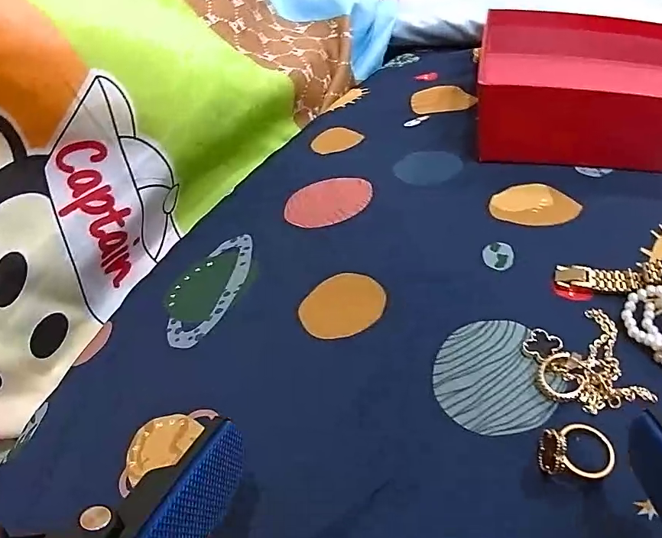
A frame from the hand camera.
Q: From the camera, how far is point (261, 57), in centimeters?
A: 34.9 centimeters
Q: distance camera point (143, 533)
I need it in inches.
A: 2.8 inches
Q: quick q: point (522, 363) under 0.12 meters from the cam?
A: no
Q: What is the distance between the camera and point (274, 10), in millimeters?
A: 429 millimeters
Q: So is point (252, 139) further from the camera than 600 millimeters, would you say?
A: no
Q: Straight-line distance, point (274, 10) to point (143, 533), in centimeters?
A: 47.2 centimeters
